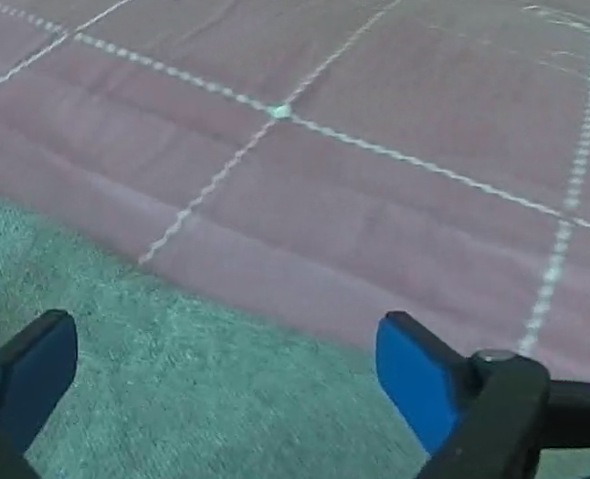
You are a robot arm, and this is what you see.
How much distance separates the camera from the bedspread at pixel x=429, y=110?

37.8 centimetres

i need the depth for pixel x=35, y=140

33.1 centimetres

Between pixel x=11, y=44 and pixel x=337, y=432, which is at greater depth?

pixel x=11, y=44

Please tell me the depth of pixel x=440, y=136 as seen from the camera.

36.0 centimetres

